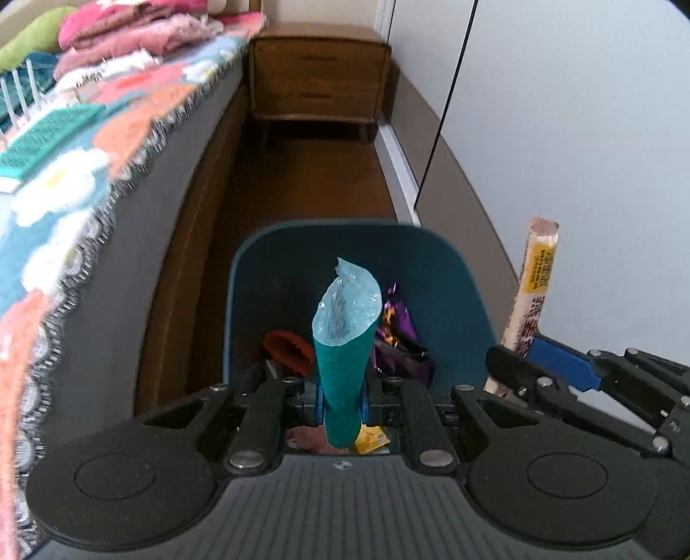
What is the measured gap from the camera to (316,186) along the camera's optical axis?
102.9cm

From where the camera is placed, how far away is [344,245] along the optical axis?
33.6 cm

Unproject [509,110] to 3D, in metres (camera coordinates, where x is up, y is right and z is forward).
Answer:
(0.278, 0.268, 0.409)

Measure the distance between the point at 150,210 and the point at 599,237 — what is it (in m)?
0.574

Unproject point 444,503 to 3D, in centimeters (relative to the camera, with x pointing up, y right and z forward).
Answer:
(-4.0, 1.9, 4.6)

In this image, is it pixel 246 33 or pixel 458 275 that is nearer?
pixel 458 275

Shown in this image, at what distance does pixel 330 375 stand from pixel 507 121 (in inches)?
20.27

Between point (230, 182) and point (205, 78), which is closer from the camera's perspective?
point (205, 78)

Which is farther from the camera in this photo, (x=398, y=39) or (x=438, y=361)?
(x=398, y=39)

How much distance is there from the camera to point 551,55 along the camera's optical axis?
0.281m

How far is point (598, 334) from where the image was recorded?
271 mm

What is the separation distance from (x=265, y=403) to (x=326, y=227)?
24.8 centimetres

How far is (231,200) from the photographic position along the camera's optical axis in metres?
0.940

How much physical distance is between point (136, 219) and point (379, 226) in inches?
12.05

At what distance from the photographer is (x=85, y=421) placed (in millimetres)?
216

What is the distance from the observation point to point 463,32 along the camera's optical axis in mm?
484

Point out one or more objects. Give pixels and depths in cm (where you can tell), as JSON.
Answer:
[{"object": "wooden nightstand", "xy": [317, 73], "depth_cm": 95.4}, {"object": "dark teal trash bin", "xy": [457, 302], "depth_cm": 30.7}, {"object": "flowered blanket", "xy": [65, 181]}, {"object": "narrow wooden floor strip", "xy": [302, 185], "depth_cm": 102.0}, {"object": "teal wrapper", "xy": [346, 349]}]

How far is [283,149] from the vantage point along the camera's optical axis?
113.8 centimetres
